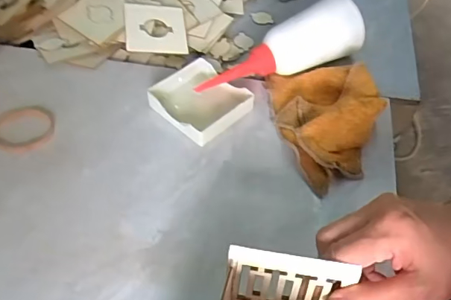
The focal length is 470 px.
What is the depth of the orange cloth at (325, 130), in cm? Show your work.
Opposite edges: (306, 71), (361, 177)
Actual size ≈ 11.0 cm
Size in the image = √((361 - 306)² + (177 - 71)²) = 119 px
Distance = focal length · actual size / size in the image = 470 · 11.0 / 119 = 43.4 cm
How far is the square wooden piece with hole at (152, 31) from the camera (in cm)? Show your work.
Opposite edges: (124, 28), (185, 28)
Actual size ≈ 6.4 cm
Size in the image = 185 - 124 = 61 px
Distance = focal length · actual size / size in the image = 470 · 6.4 / 61 = 49.3 cm
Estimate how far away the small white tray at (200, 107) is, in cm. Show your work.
Opposite edges: (147, 91), (253, 101)
Actual size ≈ 10.2 cm
Size in the image = √((253 - 147)² + (101 - 91)²) = 106 px
Distance = focal length · actual size / size in the image = 470 · 10.2 / 106 = 45.2 cm
